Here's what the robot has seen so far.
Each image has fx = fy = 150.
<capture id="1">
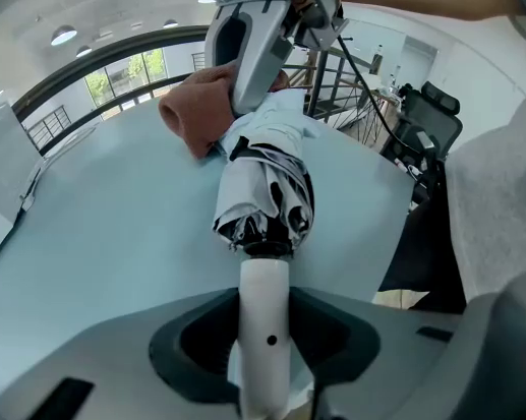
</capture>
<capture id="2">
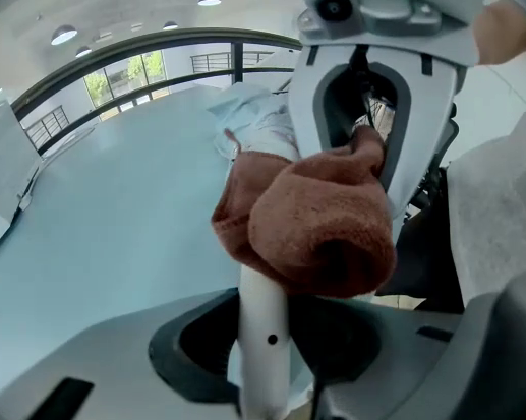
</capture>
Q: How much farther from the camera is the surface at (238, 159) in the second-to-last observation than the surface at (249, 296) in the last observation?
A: 3.0 cm.
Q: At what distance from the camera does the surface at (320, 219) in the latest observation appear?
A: About 6.6 cm.
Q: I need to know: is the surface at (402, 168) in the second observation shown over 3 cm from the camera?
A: Yes.
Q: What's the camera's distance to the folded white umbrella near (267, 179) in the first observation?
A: About 9.4 cm.
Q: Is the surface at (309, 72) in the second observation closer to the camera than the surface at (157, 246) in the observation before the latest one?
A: Yes.
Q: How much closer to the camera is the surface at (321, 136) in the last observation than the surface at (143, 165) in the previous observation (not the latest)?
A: 8.3 cm.
